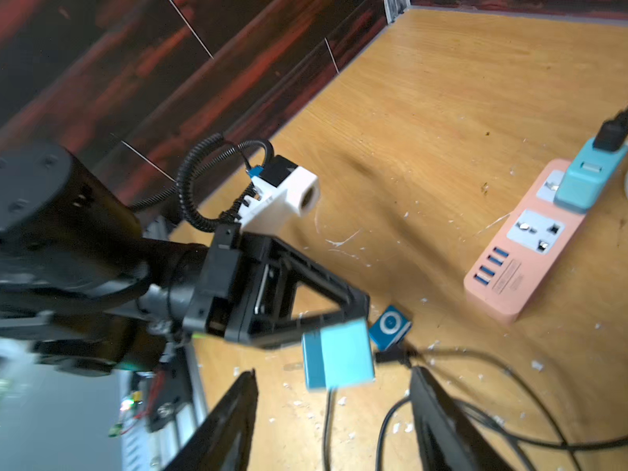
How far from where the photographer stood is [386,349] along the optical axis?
27.0 cm

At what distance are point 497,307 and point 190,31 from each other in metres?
0.607

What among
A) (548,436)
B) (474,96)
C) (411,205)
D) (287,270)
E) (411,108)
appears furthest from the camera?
(411,108)

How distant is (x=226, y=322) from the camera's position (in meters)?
0.154

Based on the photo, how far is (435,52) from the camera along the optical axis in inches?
18.14

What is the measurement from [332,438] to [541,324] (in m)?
0.220

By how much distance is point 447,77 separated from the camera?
418mm

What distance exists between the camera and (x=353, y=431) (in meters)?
0.257

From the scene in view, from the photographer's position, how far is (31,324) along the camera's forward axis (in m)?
0.182

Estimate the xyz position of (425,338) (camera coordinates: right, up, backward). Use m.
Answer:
(0.114, -0.098, -0.263)

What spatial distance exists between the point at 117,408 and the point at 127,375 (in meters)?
0.042

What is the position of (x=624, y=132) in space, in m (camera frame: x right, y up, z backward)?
(0.223, 0.069, -0.176)

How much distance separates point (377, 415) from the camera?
253 mm

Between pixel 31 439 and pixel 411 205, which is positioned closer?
pixel 411 205

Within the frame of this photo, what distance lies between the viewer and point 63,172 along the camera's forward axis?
0.126 m

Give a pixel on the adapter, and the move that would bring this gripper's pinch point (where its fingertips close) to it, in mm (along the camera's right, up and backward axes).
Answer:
(339, 353), offset (10, -15, -59)

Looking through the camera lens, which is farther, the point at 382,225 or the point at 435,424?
the point at 382,225

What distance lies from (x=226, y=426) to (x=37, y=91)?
23.70 inches
